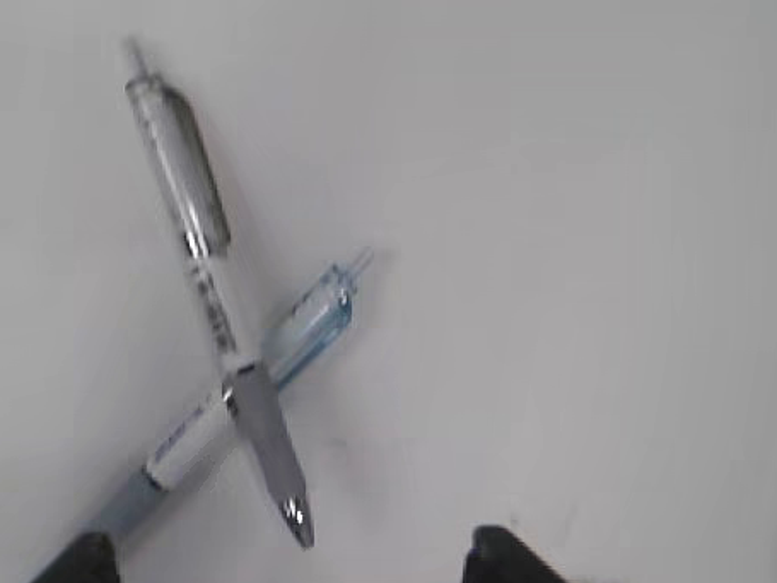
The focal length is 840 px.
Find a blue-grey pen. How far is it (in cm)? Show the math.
Location: (164, 115)
Edge pixels: (150, 72), (306, 548)
Span in pixels = √((306 − 150)² + (548 − 72)²) = 501 px
True span ≈ 14.6 cm
Distance from the camera = focal length × true span ÷ span in pixels = 840 × 14.6 ÷ 501 = 24.5 cm
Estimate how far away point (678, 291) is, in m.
0.265
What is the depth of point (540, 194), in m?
0.255
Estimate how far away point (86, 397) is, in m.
0.258
